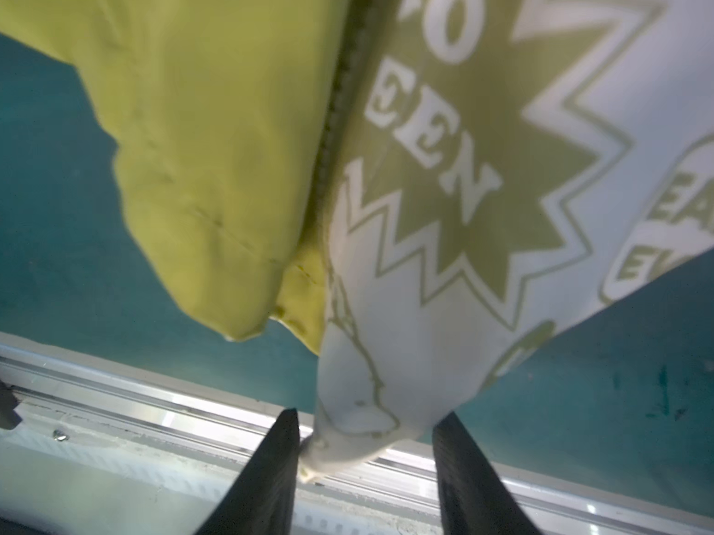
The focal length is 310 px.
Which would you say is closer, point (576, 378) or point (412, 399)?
point (412, 399)

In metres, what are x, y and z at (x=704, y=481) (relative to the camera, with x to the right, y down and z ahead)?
(0.137, 0.079, 0.126)

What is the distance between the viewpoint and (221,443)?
7.49 inches

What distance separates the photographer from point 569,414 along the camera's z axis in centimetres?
11.8

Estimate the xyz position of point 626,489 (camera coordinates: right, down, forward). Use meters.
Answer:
(0.116, 0.089, 0.139)

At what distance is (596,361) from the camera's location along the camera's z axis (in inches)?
3.97

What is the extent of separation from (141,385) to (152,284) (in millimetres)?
79

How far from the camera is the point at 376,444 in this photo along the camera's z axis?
8.2cm

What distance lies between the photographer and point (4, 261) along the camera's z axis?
0.128 m

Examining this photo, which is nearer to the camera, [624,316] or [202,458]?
[624,316]

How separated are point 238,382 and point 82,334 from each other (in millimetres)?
77

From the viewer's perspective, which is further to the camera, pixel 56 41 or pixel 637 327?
pixel 637 327

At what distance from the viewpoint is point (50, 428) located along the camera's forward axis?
0.715 ft

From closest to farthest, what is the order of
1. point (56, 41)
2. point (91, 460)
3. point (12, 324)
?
point (56, 41), point (12, 324), point (91, 460)

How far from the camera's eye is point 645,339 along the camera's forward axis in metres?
0.093

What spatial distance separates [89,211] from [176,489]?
23.0cm

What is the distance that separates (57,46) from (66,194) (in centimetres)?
5.2

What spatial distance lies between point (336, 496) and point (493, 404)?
0.426 ft

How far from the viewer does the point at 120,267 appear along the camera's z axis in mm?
117

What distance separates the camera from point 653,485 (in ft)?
0.438

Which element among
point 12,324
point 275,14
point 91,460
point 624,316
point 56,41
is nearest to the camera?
point 275,14

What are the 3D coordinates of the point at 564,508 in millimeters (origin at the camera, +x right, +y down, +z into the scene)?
(100, 109, 156)

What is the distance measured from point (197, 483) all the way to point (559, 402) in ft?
0.784
